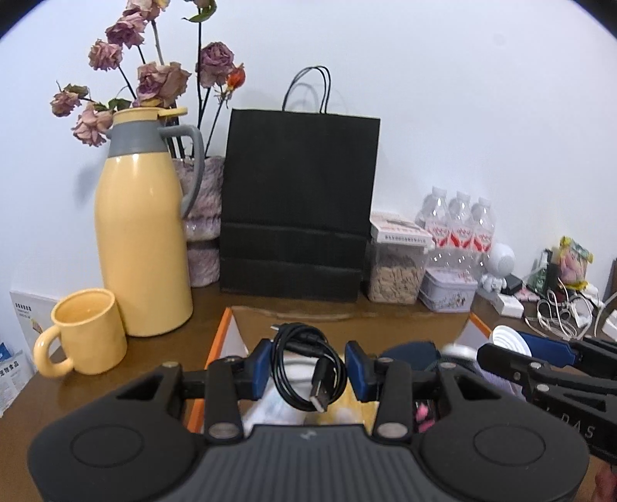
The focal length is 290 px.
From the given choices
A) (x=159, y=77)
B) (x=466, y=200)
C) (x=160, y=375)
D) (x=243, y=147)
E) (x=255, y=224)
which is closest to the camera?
(x=160, y=375)

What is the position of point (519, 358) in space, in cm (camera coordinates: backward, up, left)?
(-13.3, -4.8, -12.5)

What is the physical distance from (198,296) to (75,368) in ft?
0.850

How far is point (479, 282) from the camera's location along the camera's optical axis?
0.614 meters

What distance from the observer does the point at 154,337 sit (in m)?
0.361

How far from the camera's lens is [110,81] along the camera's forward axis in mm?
431

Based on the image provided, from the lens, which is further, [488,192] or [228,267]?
[488,192]

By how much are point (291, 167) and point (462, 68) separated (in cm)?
46.8

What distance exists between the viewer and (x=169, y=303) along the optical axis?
36.9cm

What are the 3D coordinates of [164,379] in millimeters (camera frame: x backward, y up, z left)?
(-82, -33, 48)

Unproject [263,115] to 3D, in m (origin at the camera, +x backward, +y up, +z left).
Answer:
(-0.413, 0.268, 0.076)

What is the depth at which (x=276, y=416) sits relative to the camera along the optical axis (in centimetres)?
19.4

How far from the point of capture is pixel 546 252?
594mm

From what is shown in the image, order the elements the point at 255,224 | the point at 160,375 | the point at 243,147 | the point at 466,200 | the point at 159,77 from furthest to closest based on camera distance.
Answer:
the point at 466,200 → the point at 255,224 → the point at 243,147 → the point at 159,77 → the point at 160,375

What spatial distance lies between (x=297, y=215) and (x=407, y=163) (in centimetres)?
26.8

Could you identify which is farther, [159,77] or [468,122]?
[468,122]

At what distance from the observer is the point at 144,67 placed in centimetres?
27.6

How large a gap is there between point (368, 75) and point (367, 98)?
0.170 ft

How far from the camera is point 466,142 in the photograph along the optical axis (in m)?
0.513

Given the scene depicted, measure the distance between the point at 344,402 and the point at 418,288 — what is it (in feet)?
1.170

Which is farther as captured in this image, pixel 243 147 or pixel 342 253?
pixel 342 253

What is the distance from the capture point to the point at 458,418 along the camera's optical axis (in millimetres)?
59

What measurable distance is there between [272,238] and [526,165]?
0.645 m
